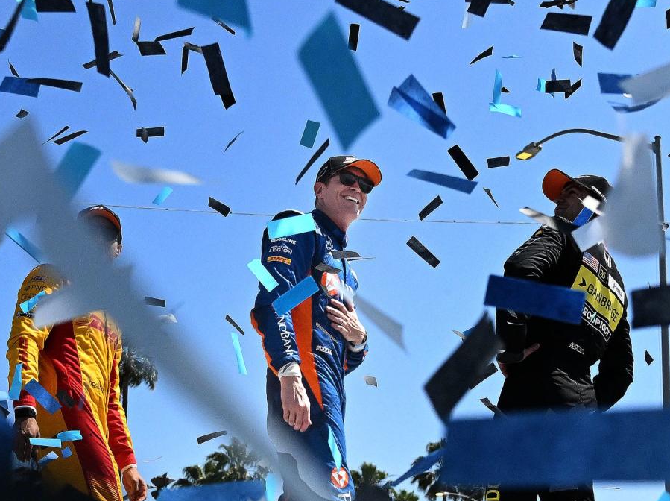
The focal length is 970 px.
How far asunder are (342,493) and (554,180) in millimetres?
1522

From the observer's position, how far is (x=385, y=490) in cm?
281

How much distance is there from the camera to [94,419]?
3380 mm

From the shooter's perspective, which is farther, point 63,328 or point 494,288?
point 63,328

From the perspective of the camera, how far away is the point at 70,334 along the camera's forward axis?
11.3 feet

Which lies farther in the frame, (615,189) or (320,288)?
(320,288)

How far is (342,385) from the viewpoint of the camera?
3.51 meters

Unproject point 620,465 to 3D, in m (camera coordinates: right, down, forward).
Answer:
(0.72, 0.54, 2.42)

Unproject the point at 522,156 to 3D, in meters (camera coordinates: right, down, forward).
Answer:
(0.71, -0.36, 3.66)

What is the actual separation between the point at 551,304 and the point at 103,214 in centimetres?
168

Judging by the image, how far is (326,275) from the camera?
358cm

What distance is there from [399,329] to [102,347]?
1110 mm

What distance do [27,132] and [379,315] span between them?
5.48ft

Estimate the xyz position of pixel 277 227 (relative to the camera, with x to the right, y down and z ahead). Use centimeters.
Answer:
(-21, -8, 349)

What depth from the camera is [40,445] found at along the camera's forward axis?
3.10m

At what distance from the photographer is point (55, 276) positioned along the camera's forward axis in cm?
340

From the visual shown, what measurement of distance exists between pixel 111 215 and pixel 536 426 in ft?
6.00

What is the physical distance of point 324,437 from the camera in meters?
3.28

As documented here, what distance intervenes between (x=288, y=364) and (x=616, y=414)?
1.17m

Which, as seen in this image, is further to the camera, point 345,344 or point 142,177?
point 345,344

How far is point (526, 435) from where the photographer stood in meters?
2.58
